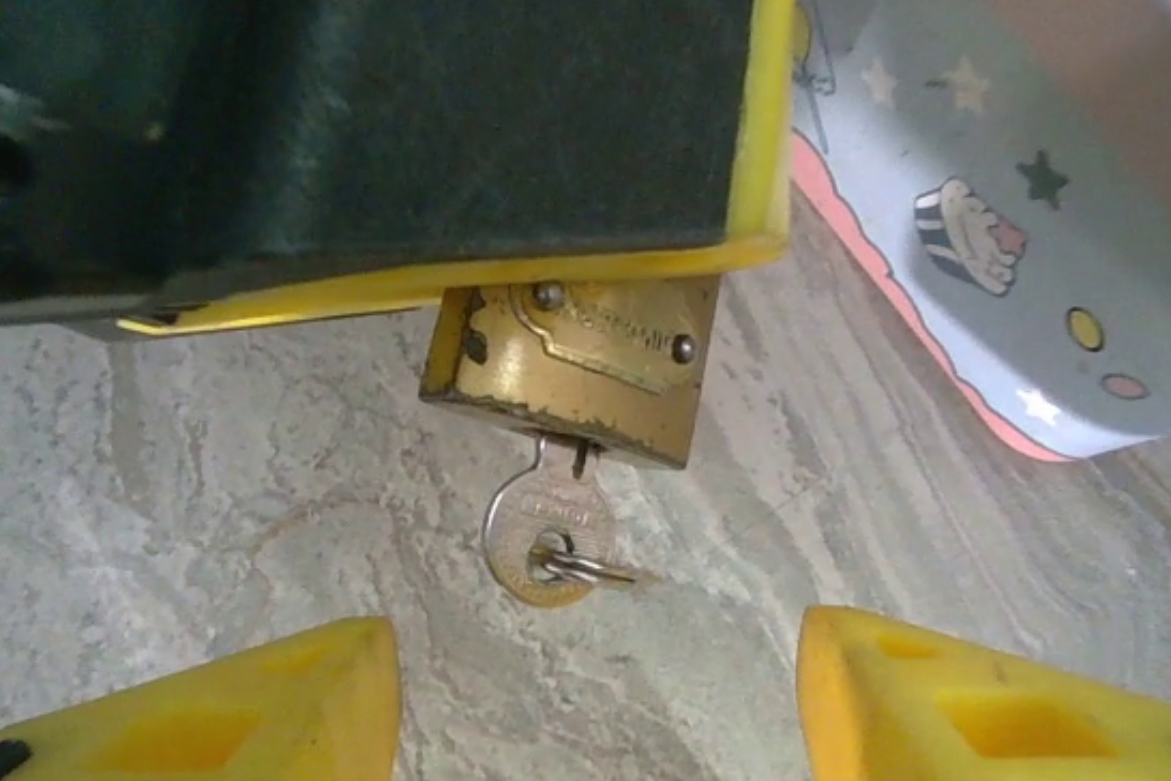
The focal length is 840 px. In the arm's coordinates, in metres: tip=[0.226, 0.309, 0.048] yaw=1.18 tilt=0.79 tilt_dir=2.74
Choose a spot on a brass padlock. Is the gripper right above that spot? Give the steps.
Brass padlock: pixel (599, 363)
Where the gripper would land: (598, 651)
Offset right in the image: about 0.001 m
Offset up in the image: about 0.027 m
Image right, in the arm's axes = (cos(yaw), sin(yaw)) = (cos(1.18), sin(1.18)) = (0.381, 0.925)
Image up, in the arm's axes = (-sin(yaw), cos(yaw)) = (-0.925, 0.381)
Move = offset right * image right + offset up * image up = 0.001 * (0.381, 0.925) + 0.027 * (-0.925, 0.381) = (-0.025, 0.011) m
Target = tip + move = (0.226, 0.309) + (-0.025, 0.011) = (0.201, 0.320) m
Distance to move = sqrt((-0.025)^2 + 0.011^2) = 0.027 m
Lined up (within 0.02 m)? 0.027 >= 0.02, so no
